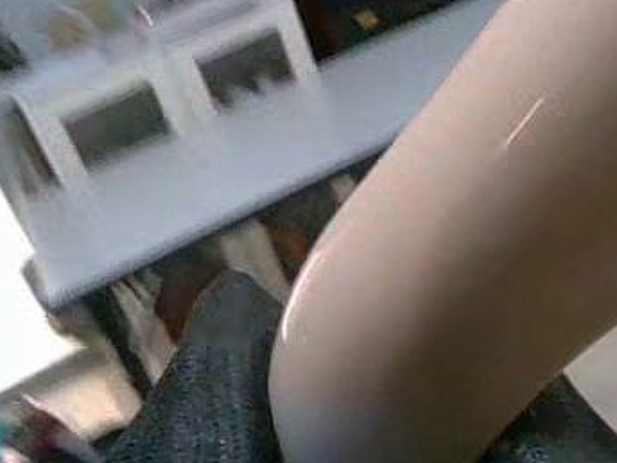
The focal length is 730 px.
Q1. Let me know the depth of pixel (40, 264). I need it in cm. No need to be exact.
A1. 100 centimeters

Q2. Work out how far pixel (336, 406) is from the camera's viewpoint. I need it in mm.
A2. 63 millimeters

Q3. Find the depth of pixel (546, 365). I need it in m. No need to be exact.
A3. 0.06 meters

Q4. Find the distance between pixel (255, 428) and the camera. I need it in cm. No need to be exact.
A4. 6 centimeters

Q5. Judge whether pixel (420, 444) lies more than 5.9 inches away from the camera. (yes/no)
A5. no

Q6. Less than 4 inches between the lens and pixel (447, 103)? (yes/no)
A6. yes

